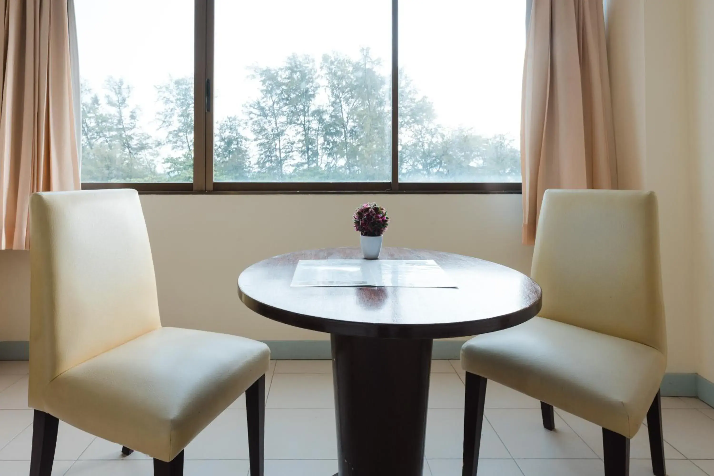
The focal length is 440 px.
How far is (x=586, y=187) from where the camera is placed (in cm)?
229

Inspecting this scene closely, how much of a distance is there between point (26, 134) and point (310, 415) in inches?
80.1

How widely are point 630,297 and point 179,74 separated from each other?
2.48 meters

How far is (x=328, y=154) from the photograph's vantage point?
258 centimetres

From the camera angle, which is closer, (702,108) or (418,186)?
(702,108)

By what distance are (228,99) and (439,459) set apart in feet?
7.02

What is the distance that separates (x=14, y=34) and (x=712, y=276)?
11.8 ft

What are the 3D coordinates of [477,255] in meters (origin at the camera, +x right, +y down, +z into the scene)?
(0.69, 0.10, 2.51)

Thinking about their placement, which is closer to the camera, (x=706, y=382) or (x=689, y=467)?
(x=689, y=467)

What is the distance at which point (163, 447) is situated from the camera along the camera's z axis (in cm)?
99

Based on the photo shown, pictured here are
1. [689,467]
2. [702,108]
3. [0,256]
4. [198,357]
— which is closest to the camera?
[198,357]

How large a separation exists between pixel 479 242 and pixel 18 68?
267cm

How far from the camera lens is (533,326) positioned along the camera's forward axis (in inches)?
60.7

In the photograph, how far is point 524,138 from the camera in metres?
2.38

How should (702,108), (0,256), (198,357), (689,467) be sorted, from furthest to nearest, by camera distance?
(0,256) > (702,108) > (689,467) > (198,357)

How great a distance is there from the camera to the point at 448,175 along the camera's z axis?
2.60m

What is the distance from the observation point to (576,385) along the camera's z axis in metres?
1.18

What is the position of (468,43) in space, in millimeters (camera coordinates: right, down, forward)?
(650, -1136, 2561)

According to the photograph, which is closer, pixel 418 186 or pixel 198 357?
pixel 198 357

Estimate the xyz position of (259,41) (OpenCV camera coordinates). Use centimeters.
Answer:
(-56, -114, 253)

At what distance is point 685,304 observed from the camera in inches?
83.0

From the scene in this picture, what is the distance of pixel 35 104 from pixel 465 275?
2.37 meters

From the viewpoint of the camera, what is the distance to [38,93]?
2.29m
